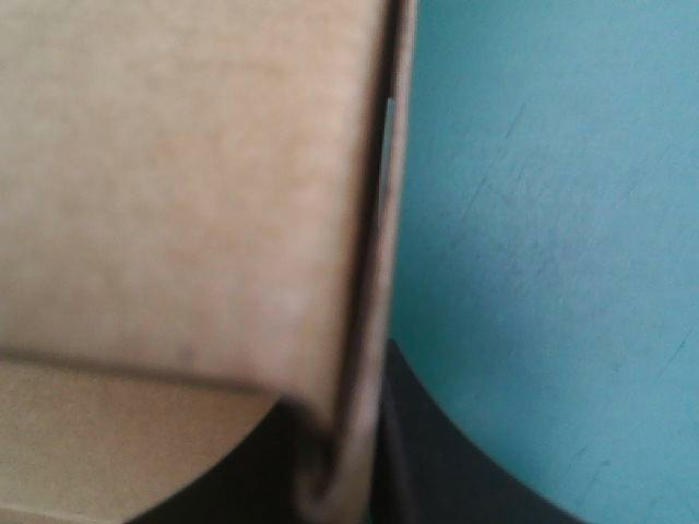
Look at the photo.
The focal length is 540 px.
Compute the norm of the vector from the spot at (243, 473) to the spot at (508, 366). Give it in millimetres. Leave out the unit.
288
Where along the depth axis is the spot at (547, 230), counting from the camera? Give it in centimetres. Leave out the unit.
33.7
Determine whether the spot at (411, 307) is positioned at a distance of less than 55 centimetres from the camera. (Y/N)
Y.
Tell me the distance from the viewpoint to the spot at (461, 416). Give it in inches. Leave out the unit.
13.2
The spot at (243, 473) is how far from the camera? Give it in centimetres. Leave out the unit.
7.0
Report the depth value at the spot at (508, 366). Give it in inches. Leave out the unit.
13.1
